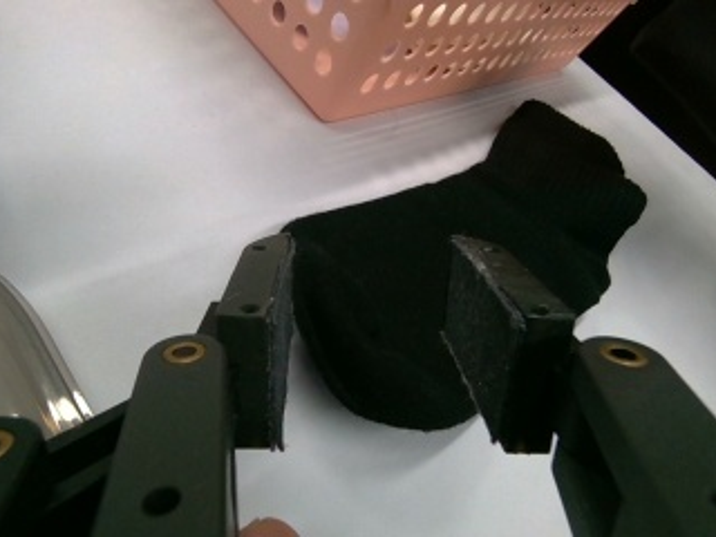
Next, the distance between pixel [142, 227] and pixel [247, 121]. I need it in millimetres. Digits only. 67
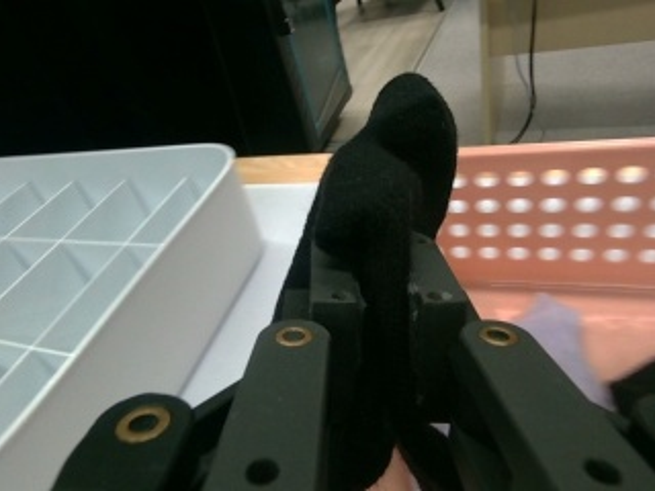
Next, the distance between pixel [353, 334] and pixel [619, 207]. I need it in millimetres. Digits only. 181
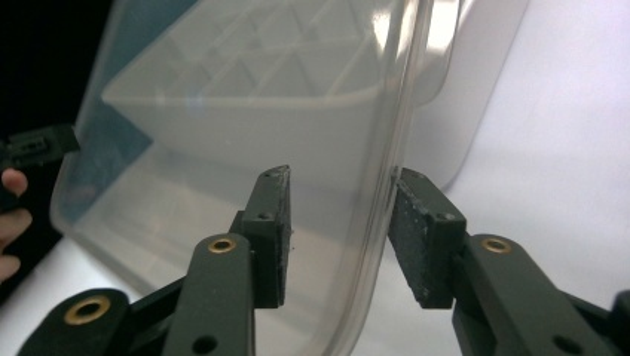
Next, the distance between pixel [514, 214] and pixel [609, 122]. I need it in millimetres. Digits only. 64
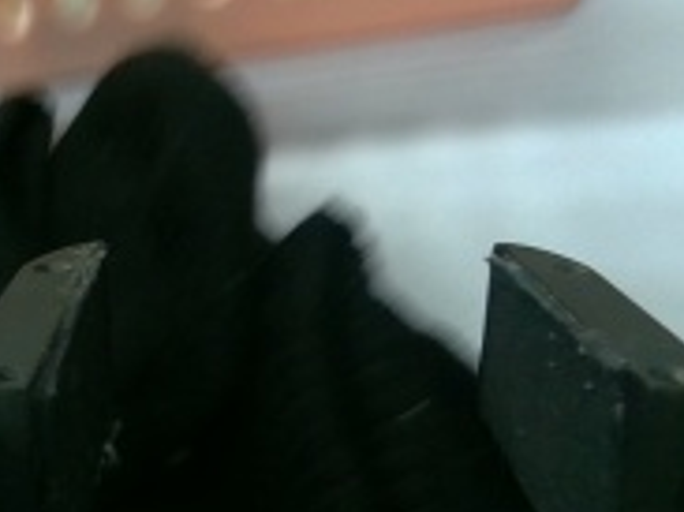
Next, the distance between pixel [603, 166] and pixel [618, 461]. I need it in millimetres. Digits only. 86
